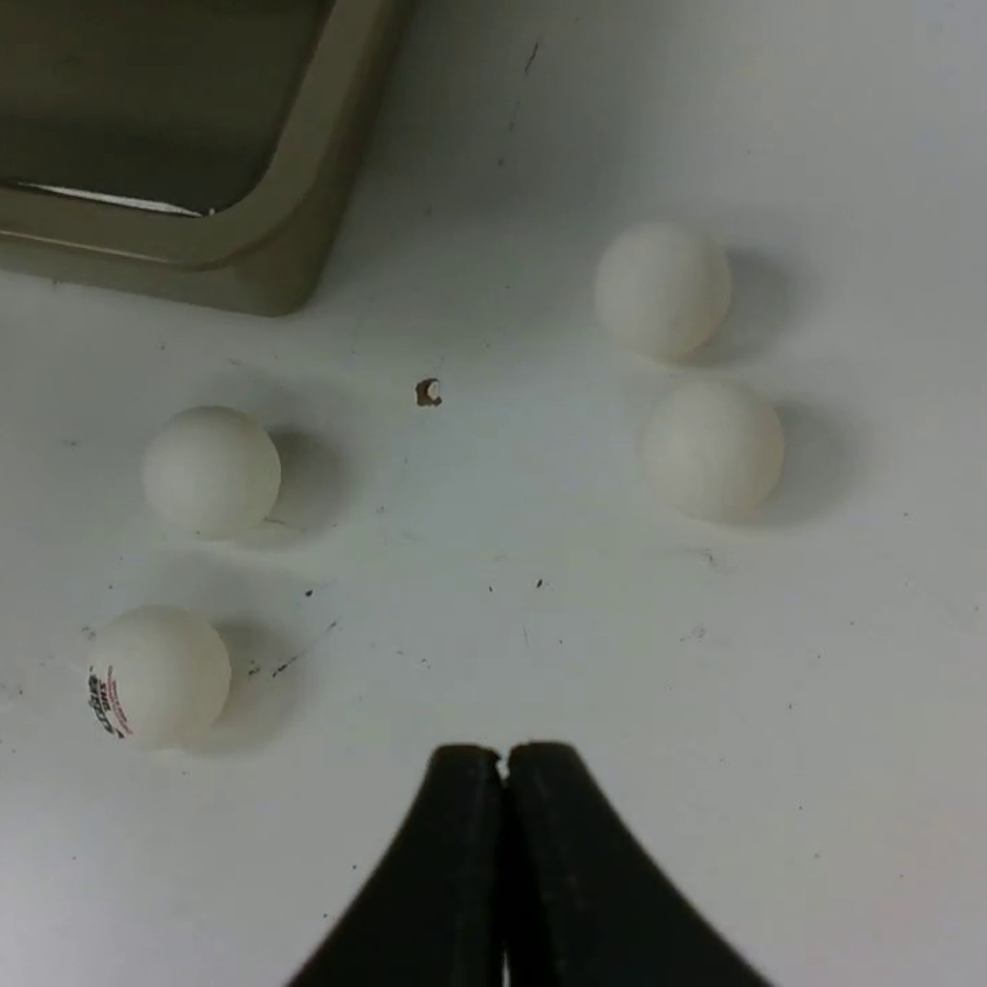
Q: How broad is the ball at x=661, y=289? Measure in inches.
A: 1.6 in
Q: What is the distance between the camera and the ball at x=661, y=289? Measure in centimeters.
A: 35.8 cm
